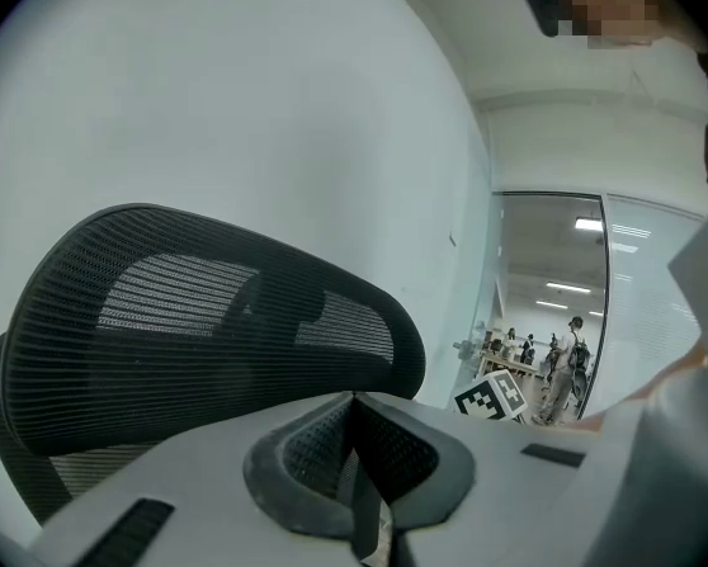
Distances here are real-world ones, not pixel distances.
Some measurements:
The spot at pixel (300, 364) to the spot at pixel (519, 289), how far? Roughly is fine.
698 centimetres
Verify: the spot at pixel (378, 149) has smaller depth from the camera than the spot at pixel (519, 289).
Yes
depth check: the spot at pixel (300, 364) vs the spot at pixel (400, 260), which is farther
The spot at pixel (400, 260)
